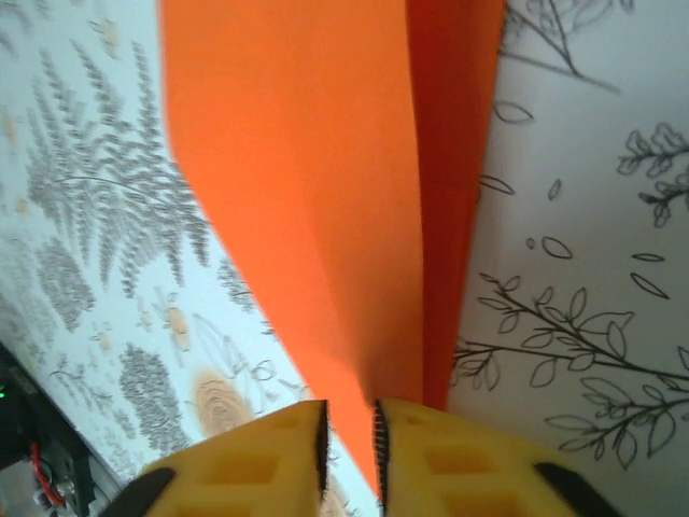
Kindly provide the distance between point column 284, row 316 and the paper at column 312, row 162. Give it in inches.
1.8 in

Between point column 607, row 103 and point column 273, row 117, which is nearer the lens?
point column 607, row 103

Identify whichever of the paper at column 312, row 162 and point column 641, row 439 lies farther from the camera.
the paper at column 312, row 162

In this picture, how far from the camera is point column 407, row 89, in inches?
3.0 in

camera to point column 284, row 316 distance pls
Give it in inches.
4.6 in

